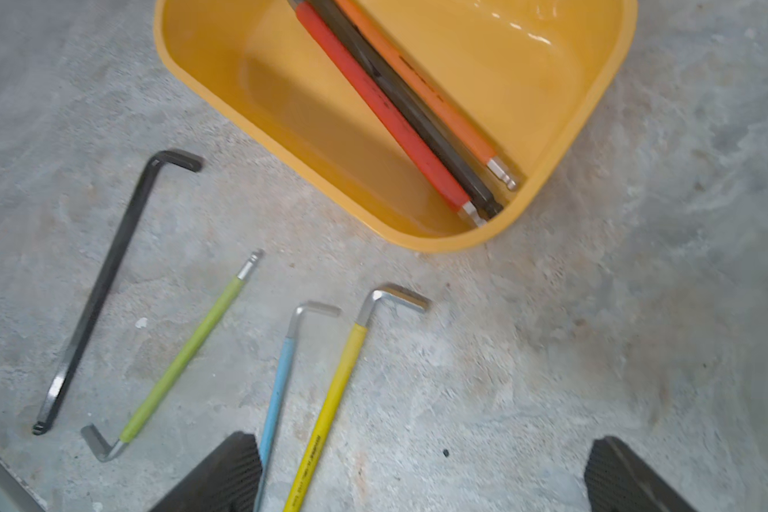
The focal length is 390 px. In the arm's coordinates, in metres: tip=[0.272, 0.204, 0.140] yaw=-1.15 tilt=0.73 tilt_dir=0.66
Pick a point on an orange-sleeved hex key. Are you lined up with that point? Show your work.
Orange-sleeved hex key: pixel (466, 132)
Where the gripper would land if lowered vertically: (475, 380)
Offset right in the picture ≈ 0.000 m
Offset up in the picture ≈ 0.132 m
Picture right, in the arm's axes = (cos(yaw), sin(yaw)) = (cos(-1.15), sin(-1.15)) = (0.408, -0.913)
Picture up, in the arm's axes = (-sin(yaw), cos(yaw)) = (0.913, 0.408)
Move = offset right × picture right + offset up × picture up = 0.000 × (0.408, -0.913) + 0.132 × (0.913, 0.408) = (0.121, 0.054) m
Target = tip + move = (0.272, 0.204) + (0.121, 0.054) = (0.393, 0.258) m
Length of the move = √(0.121² + 0.054²) = 0.133 m
Lined up (within 0.02 m)? 0.133 ≥ 0.02, so no
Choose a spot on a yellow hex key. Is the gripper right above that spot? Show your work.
Yellow hex key: pixel (393, 292)
Where the gripper would land if lowered vertically: (475, 380)
Offset right in the picture ≈ -0.047 m
Offset up in the picture ≈ 0.045 m
Picture right, in the arm's axes = (cos(yaw), sin(yaw)) = (cos(-1.15), sin(-1.15)) = (0.408, -0.913)
Picture up, in the arm's axes = (-sin(yaw), cos(yaw)) = (0.913, 0.408)
Move = offset right × picture right + offset up × picture up = -0.047 × (0.408, -0.913) + 0.045 × (0.913, 0.408) = (0.022, 0.061) m
Target = tip + move = (0.272, 0.204) + (0.022, 0.061) = (0.294, 0.265) m
Length of the move = √(0.022² + 0.061²) = 0.065 m
Lined up (within 0.02 m)? 0.065 ≥ 0.02, so no
